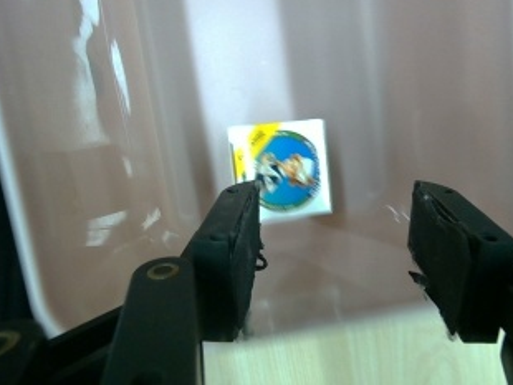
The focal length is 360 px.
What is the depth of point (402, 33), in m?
0.229
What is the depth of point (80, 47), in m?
0.210
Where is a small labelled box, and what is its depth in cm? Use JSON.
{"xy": [278, 149], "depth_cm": 21.6}
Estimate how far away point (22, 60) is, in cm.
20.4
